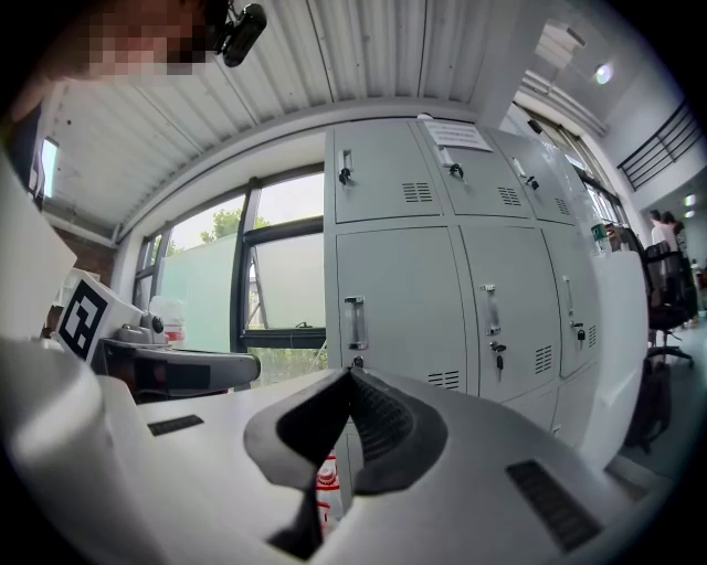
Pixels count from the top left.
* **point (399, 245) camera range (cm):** 34.8
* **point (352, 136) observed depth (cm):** 43.7
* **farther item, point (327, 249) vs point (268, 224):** point (268, 224)
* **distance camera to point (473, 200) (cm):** 34.7
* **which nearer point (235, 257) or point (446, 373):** point (446, 373)
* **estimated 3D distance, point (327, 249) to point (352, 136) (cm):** 41.4
